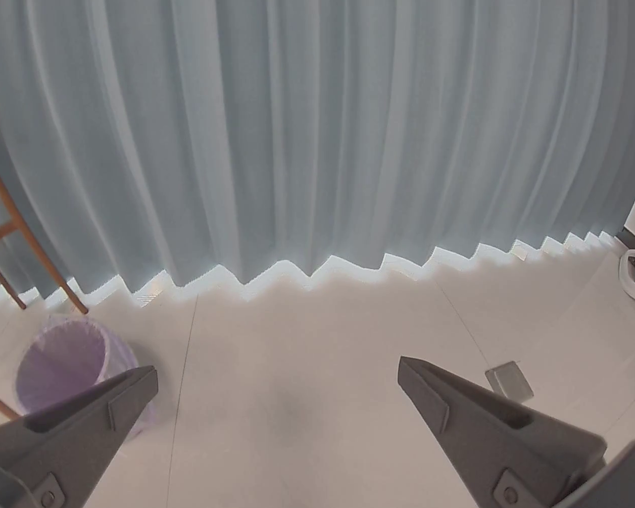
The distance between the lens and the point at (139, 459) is 15.5 in.
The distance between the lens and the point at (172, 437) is 17.6 in.
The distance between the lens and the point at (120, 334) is 24.8 in.
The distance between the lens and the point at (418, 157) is 26.1 in.
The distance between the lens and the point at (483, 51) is 18.8 in.
